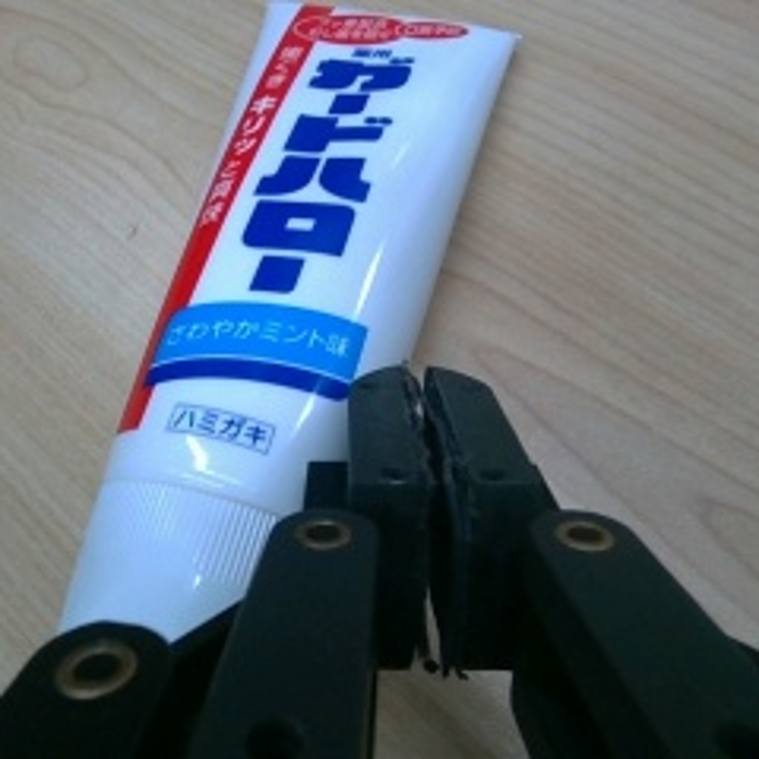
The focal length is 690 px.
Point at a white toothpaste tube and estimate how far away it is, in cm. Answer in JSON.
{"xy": [298, 295], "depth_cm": 11.1}
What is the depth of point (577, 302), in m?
0.14
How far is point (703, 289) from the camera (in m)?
0.14
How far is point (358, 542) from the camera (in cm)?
6.8
